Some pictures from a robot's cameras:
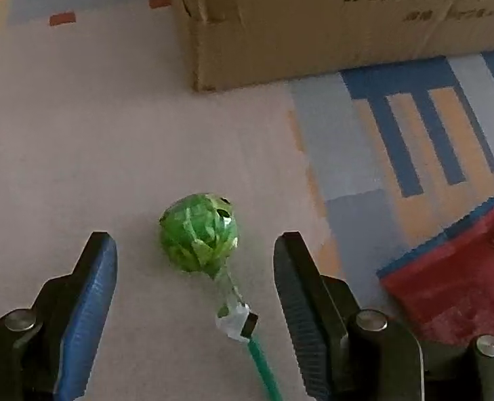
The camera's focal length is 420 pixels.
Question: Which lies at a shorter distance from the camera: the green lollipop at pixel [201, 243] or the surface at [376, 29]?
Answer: green lollipop at pixel [201, 243]

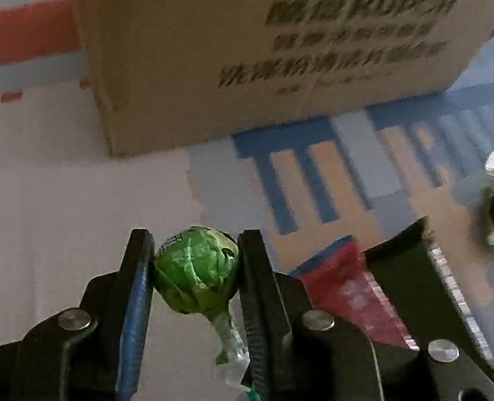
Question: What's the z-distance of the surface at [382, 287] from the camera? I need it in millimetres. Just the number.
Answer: 180

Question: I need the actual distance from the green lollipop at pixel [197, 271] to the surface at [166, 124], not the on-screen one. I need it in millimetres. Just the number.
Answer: 103

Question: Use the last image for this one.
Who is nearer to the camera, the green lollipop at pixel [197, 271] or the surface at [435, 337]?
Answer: green lollipop at pixel [197, 271]

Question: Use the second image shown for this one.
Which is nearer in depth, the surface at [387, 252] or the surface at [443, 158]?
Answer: surface at [387, 252]

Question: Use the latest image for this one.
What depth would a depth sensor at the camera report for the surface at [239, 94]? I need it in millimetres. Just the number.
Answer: 185

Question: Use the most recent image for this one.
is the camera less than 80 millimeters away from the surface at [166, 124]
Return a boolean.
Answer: False

